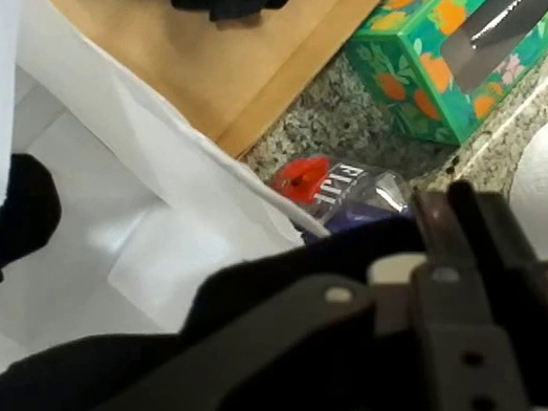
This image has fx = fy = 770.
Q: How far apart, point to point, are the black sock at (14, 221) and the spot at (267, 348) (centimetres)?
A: 47.6 cm
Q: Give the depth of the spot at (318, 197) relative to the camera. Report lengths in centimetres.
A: 59.6 cm
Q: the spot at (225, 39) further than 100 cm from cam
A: No
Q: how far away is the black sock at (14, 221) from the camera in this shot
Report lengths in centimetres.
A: 55.0 cm
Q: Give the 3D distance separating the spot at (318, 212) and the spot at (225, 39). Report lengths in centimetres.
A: 15.8 cm
